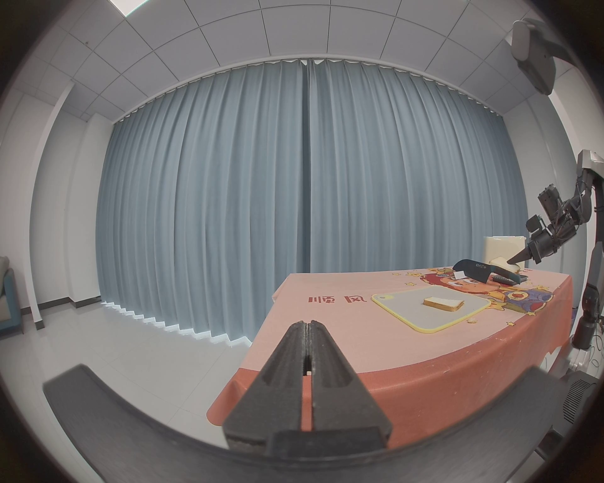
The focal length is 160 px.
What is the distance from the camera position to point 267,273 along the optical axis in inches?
48.45

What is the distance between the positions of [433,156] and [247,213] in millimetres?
1734

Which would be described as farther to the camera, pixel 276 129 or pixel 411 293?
pixel 276 129

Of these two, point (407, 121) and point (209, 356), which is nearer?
point (209, 356)

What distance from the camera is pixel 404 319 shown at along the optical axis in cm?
25.6

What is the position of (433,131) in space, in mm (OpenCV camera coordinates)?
(1275, -1071, 1141)

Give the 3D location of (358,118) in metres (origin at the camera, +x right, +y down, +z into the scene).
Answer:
(0.486, -1.067, 1.178)

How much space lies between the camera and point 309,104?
1.174 meters

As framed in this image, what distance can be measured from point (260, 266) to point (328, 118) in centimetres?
136.0

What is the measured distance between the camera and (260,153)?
122.1 cm

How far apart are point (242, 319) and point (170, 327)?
0.867 m

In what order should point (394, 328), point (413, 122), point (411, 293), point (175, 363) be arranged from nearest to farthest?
point (394, 328) → point (411, 293) → point (175, 363) → point (413, 122)

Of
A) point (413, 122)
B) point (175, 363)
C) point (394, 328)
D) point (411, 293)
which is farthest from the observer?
point (413, 122)

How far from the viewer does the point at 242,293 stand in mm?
1278

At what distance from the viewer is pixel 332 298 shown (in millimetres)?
403

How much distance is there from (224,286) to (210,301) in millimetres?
216

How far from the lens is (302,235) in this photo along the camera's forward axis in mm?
1212

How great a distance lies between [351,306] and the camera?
0.351 metres

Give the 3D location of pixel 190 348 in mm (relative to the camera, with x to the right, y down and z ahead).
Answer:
(-952, 911, 1081)

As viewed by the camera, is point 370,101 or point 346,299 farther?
point 370,101

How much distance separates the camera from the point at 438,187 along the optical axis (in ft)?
3.836

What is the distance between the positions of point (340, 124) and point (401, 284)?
4.365 ft

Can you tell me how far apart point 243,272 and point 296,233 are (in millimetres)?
534
